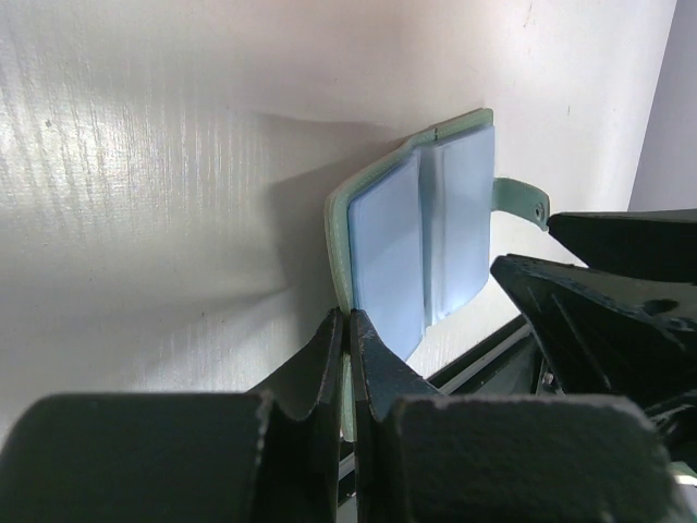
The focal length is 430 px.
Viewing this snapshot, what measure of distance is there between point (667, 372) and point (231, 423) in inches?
6.09

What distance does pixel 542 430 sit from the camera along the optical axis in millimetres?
31

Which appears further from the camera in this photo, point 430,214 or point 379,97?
point 430,214

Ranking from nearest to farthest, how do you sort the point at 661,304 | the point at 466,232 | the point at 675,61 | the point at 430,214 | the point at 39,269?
the point at 39,269
the point at 661,304
the point at 430,214
the point at 466,232
the point at 675,61

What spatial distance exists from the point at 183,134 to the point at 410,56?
0.106 meters

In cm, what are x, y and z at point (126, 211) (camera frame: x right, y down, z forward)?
(-5.5, -1.4, 10.4)

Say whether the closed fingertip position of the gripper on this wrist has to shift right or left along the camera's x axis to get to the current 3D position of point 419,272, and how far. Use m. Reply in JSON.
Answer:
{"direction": "right", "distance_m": 0.033}

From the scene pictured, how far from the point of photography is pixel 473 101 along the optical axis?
220mm

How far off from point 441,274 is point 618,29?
0.345 meters

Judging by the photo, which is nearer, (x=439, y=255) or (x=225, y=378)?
(x=225, y=378)

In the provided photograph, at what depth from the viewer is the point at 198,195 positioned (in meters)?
0.117

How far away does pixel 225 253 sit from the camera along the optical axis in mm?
128

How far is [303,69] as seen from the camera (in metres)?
0.134

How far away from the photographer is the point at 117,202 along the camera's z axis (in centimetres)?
10.2

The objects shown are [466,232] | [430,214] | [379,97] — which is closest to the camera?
[379,97]

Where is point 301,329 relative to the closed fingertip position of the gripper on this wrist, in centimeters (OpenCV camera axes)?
(-1.8, 0.6, 1.3)

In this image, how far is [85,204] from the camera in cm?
9.6

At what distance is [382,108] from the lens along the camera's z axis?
0.168 metres

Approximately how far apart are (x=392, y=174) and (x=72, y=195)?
0.104 m

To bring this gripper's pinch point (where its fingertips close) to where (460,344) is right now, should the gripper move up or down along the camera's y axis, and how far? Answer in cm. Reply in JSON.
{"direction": "down", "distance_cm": 3.3}

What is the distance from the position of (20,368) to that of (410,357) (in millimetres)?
174

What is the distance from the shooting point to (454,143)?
0.202 metres

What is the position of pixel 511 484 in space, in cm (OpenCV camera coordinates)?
(1.1, 1.5, 2.9)

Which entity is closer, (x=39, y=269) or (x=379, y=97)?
(x=39, y=269)

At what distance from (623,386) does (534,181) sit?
0.652 ft

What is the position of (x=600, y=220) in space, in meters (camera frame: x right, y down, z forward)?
(0.113, -0.022, 0.192)

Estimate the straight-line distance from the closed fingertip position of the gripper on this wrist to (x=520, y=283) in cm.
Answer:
7.8
